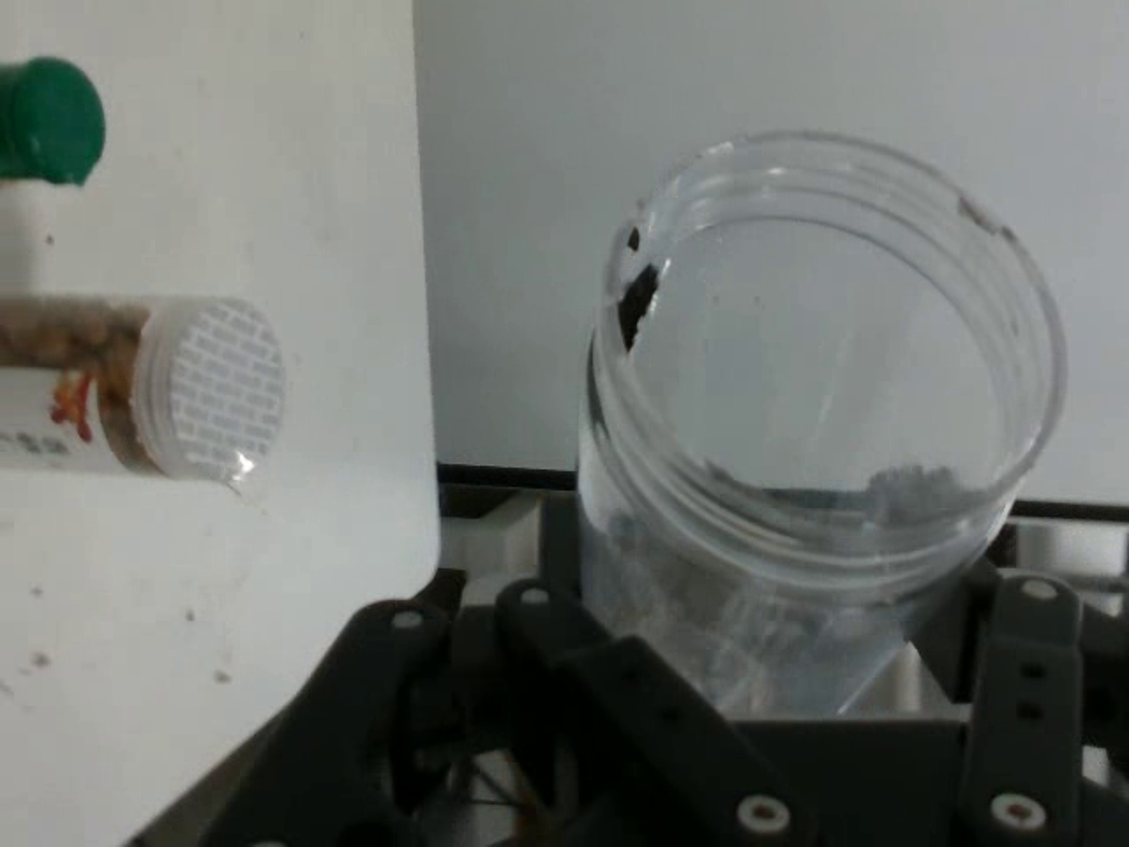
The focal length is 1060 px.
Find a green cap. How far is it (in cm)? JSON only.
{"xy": [53, 119], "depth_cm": 31.1}
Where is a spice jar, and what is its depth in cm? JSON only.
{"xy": [134, 387], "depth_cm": 34.7}
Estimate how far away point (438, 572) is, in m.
1.271
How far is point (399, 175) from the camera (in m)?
0.748
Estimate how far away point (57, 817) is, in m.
0.460
